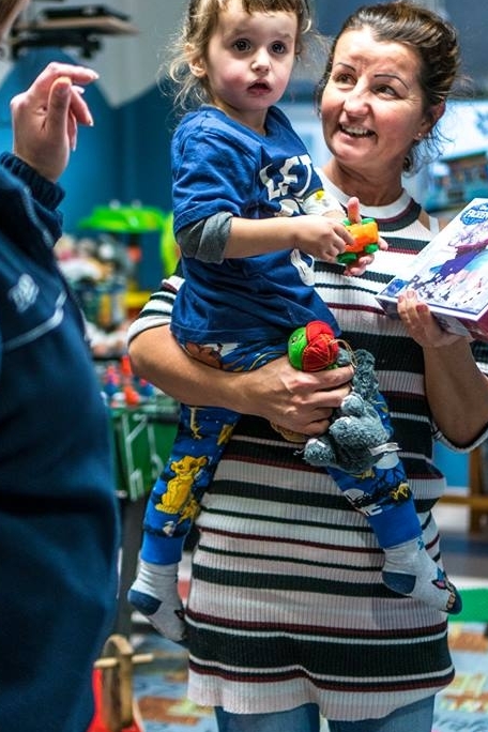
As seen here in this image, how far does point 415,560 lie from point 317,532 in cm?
13

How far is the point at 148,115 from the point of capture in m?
6.45

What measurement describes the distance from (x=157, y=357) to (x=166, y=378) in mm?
32

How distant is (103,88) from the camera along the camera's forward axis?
6.36 metres

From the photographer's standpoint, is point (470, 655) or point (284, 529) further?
point (470, 655)

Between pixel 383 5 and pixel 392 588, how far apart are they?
0.81 meters

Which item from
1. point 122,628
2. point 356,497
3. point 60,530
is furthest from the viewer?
point 122,628

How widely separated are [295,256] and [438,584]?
1.54ft

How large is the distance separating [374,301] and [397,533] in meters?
0.31

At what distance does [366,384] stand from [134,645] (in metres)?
2.53

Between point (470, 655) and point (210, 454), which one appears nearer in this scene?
point (210, 454)

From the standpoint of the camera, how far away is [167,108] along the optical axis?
6424mm

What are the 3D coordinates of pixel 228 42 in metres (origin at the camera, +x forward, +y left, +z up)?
(1.80, 0.02, 0.46)

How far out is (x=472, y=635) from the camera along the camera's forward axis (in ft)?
13.6

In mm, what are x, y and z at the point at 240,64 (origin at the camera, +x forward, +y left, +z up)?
(1783, 5, 424)

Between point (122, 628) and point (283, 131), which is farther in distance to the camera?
point (122, 628)

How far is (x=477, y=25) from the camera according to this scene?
19.1ft

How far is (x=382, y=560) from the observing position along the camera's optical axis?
164cm

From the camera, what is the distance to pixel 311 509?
164 centimetres

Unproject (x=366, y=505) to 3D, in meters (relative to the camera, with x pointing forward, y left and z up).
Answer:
(1.61, -0.15, -0.17)

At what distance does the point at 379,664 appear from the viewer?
5.31 feet

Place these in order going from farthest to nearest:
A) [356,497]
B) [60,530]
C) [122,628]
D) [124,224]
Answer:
[124,224]
[122,628]
[356,497]
[60,530]

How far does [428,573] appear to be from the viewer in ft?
5.33
